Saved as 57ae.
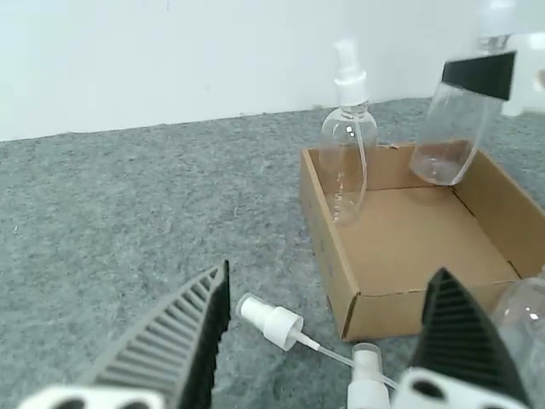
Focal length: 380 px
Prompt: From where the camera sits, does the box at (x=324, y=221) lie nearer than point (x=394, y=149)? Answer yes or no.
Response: Yes

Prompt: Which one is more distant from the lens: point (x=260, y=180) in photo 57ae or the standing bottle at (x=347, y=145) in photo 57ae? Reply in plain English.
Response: Point (x=260, y=180) in photo 57ae is the farther one.

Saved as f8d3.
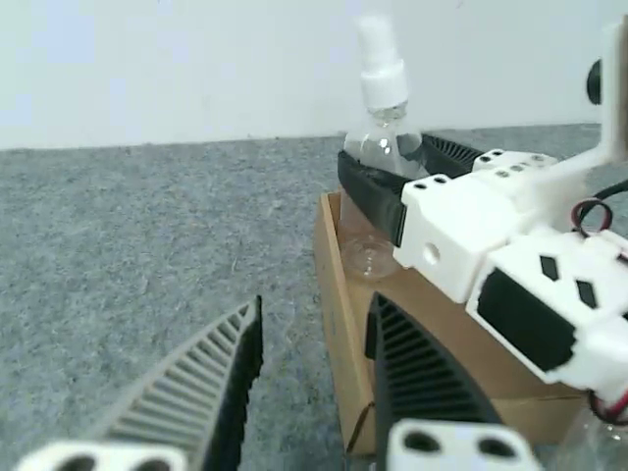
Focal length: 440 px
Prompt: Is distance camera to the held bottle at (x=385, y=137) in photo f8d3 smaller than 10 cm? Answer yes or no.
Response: No

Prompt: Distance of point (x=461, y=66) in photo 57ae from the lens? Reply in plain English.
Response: 22.9 cm, roughly.

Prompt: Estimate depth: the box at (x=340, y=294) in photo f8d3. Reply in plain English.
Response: About 25.7 cm.

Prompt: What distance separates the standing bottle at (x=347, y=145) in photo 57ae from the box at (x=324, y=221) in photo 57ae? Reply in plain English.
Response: About 7.2 cm apart.

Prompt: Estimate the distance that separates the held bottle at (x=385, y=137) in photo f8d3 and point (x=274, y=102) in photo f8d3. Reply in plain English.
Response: It comes to 29.0 cm.

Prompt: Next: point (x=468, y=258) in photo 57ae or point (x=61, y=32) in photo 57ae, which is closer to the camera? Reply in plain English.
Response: point (x=468, y=258) in photo 57ae

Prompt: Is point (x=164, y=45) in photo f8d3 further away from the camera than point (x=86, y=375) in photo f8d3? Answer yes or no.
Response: Yes

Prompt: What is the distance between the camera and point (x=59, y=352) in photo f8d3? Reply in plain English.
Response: I'd estimate 29.4 cm.

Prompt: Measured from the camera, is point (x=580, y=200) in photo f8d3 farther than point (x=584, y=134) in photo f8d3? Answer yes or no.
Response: No

